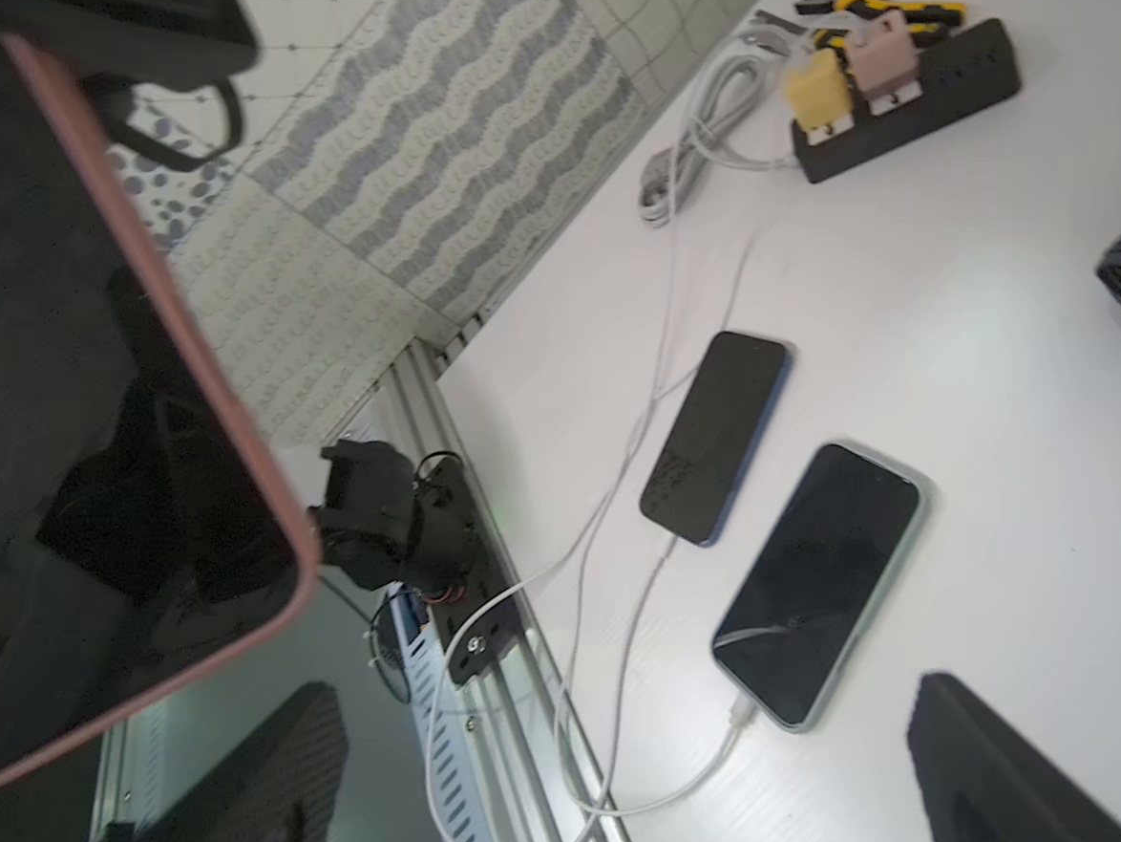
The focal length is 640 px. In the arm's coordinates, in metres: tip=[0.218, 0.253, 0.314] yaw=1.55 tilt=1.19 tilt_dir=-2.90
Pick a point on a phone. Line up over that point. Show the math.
Phone: pixel (812, 587)
Going straight down, the gripper lands at: (972, 829)
Offset right in the picture ~ -0.053 m
Offset up in the picture ~ 0.110 m
Picture right, in the arm's axes = (cos(yaw), sin(yaw)) = (cos(1.55), sin(1.55)) = (0.021, 1.000)
Picture up, in the arm's axes = (-sin(yaw), cos(yaw)) = (-1.000, 0.021)
Move = offset right * picture right + offset up * picture up = -0.053 * (0.021, 1.000) + 0.110 * (-1.000, 0.021) = (-0.111, -0.051) m
New position = tip + move = (0.218, 0.253) + (-0.111, -0.051) = (0.107, 0.202) m
Distance to move = sqrt((-0.111)**2 + (-0.051)**2) = 0.122 m
Lined up to begin with (within 0.02 m)? 0.122 >= 0.02, so no
